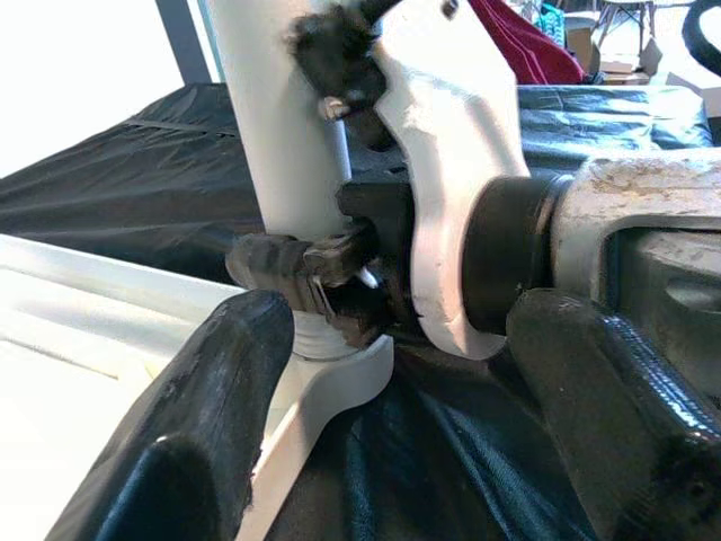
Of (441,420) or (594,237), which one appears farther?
(441,420)

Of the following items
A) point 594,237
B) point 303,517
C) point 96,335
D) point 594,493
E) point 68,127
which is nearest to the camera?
point 594,493

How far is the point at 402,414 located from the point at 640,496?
146 mm

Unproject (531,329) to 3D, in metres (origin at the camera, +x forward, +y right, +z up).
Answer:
(0.091, 0.033, -0.012)

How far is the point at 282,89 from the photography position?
13.4 cm

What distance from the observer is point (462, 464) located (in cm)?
18.0

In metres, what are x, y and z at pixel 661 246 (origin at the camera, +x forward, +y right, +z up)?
(0.087, 0.056, 0.005)

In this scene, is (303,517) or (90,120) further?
(90,120)

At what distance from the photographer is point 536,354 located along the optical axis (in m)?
0.09

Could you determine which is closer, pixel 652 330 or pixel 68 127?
pixel 652 330

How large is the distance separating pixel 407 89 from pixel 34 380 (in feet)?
0.78

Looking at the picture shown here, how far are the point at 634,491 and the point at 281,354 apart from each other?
2.48 inches

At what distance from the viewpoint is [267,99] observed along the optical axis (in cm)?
13.8

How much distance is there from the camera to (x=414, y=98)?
0.342 ft

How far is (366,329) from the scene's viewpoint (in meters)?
0.14

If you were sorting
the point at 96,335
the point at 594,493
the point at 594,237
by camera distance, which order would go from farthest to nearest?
the point at 96,335 > the point at 594,237 > the point at 594,493

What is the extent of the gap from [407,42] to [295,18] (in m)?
0.03

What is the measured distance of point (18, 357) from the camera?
24.5 cm

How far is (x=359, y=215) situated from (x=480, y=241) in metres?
0.04

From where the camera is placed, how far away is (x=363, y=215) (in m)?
0.14

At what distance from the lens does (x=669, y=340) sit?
0.09 meters

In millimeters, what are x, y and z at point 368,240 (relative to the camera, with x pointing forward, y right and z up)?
(132, 1, 9)

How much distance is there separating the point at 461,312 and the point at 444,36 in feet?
0.23
